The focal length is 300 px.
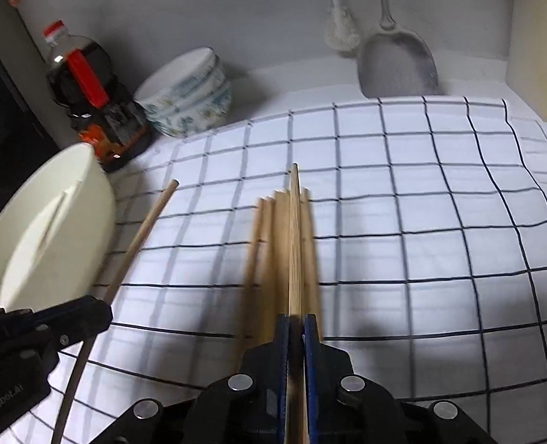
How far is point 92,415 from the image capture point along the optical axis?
171mm

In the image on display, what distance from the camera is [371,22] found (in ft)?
1.023

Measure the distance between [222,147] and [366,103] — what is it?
161mm

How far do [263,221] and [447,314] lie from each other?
15.9cm

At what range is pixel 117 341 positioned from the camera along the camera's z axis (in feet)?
0.701

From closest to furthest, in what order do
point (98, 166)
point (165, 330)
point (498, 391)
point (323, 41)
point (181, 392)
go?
point (498, 391)
point (181, 392)
point (165, 330)
point (98, 166)
point (323, 41)

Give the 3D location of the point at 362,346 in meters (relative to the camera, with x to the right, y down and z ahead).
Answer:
(0.053, 0.074, 0.162)

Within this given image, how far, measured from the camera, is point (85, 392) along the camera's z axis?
186 millimetres

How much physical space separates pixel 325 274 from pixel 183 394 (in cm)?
13.0

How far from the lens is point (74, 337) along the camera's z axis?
0.118 metres

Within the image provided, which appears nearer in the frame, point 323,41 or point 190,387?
point 190,387

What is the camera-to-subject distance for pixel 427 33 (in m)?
0.311

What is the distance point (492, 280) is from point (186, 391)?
0.223 metres

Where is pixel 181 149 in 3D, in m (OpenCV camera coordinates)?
(-0.111, -0.089, 0.344)

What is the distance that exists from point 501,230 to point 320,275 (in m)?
0.144

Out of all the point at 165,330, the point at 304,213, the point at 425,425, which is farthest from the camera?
the point at 304,213

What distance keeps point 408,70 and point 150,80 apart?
32.9 cm

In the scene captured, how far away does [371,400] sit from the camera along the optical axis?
0.207ft

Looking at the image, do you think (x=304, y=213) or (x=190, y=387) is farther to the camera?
(x=304, y=213)

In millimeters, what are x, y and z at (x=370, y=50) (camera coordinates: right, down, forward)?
(100, -191, 275)

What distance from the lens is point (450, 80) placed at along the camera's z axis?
13.47 inches

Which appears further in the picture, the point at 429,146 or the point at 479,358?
the point at 429,146

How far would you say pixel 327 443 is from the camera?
0.057m
